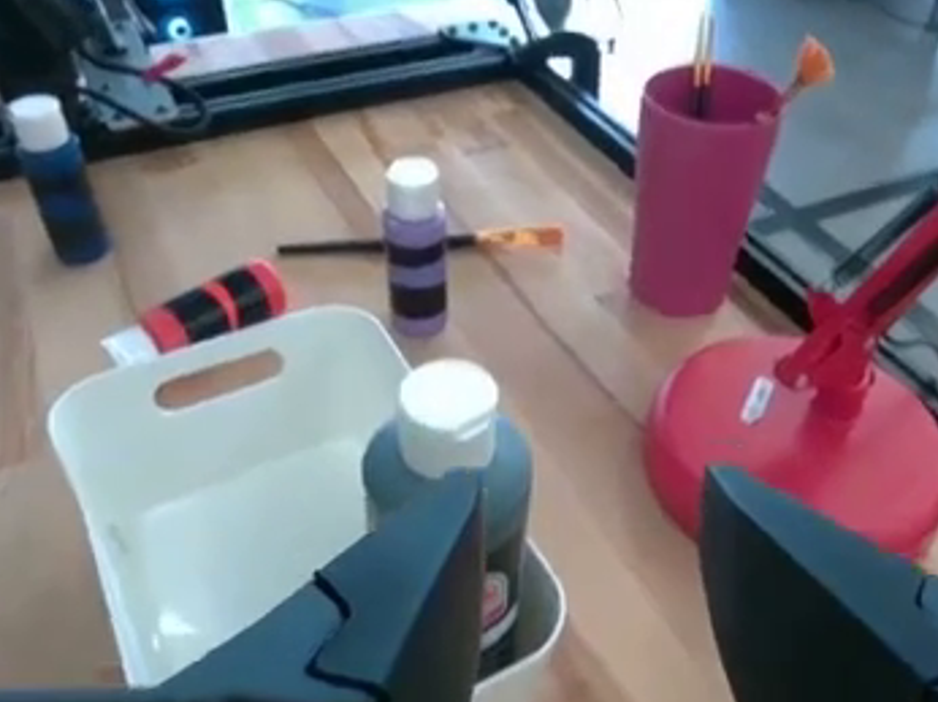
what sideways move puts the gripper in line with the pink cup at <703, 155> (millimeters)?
right: 80

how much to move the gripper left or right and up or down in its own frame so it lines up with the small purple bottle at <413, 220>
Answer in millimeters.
left: 70 and down: 38

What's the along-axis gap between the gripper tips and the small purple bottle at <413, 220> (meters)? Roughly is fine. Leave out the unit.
0.36

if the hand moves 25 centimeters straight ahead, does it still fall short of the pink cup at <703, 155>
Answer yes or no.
yes

